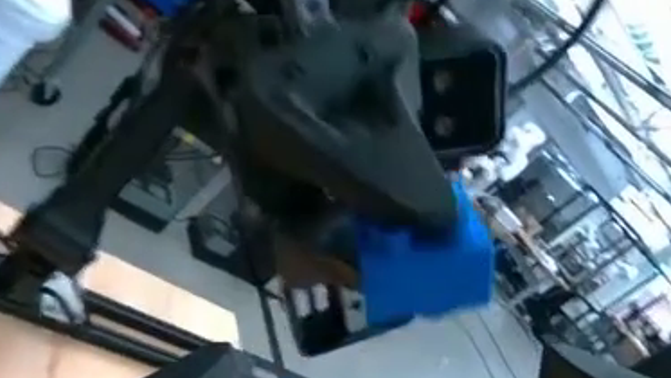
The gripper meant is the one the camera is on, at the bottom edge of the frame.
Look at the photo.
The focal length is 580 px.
**Question:** The blue block seen at (429, 261): how far above or below the gripper axis, as the wrist camera sees it, in millimetres?
**Answer:** 5 mm up

**Question:** Distance the end effector must still advance to draw level with the blue block seen at (429, 261), in millimetres?
**Answer:** 41 mm

**Question:** Is the blue block seen at (429, 261) sitting left or right of the fingertips?
**Answer:** Right

